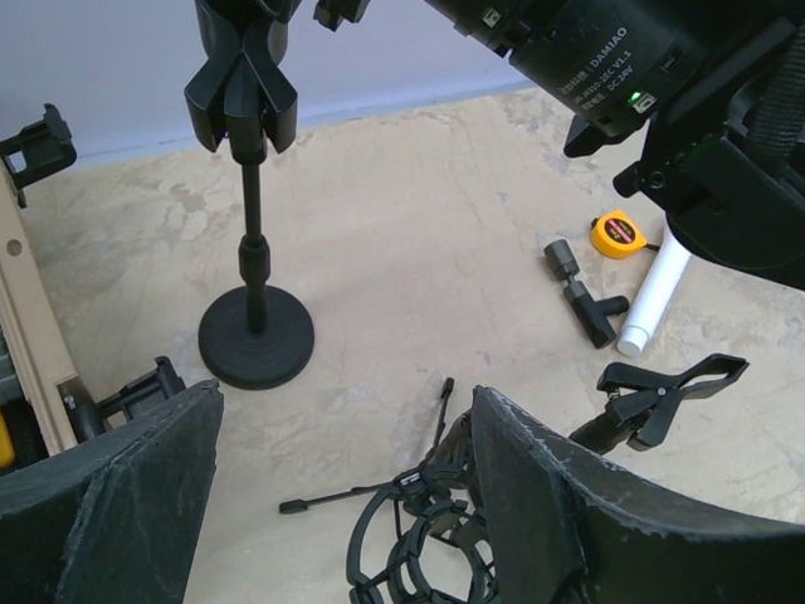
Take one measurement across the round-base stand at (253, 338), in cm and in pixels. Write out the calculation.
Real size ≈ 10.7 cm
Edge pixels: (199, 338), (313, 338)
Size in the image = 313 − 199 = 114 px
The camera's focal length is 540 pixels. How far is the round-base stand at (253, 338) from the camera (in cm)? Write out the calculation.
Distance = focal length × real size / size in the image = 540 × 10.7 / 114 = 50.7 cm
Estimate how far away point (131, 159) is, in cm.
61.9
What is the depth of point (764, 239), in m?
0.180
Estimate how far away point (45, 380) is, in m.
0.304
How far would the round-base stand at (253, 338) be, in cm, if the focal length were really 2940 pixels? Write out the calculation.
Distance = focal length × real size / size in the image = 2940 × 10.7 / 114 = 275.9 cm
